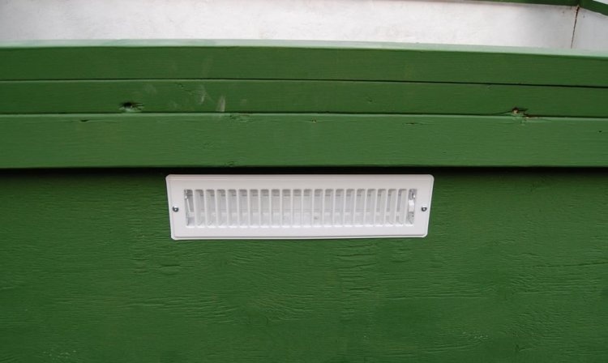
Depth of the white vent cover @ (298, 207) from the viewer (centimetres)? Roughly 85.0 centimetres.
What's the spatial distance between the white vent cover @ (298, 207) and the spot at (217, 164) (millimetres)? They're about 125 millimetres apart.
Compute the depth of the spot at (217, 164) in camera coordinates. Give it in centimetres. 79.7 centimetres.
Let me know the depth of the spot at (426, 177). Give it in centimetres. 84.4 centimetres from the camera.
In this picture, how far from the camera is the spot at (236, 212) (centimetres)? I'd say 84.6 centimetres.
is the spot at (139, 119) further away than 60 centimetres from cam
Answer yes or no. yes
